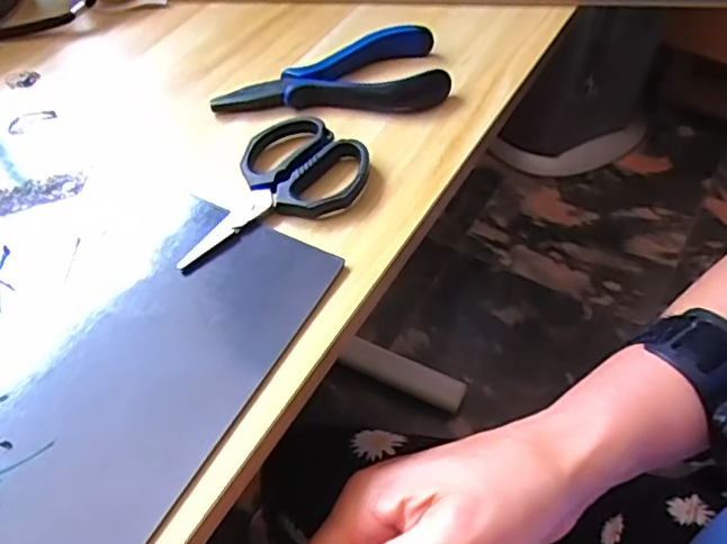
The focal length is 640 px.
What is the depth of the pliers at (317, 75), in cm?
33.5
